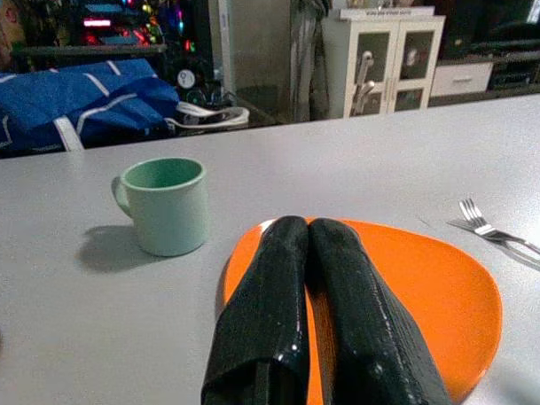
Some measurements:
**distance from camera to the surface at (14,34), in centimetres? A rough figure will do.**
Depth: 102 centimetres.

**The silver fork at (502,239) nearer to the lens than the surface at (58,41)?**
yes

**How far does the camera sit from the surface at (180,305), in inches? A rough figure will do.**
Somewhere near 13 inches.

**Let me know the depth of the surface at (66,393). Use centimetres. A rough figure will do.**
Close to 25 centimetres.

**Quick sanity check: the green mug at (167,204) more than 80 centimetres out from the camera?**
no

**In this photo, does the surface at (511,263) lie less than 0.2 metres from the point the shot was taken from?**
no

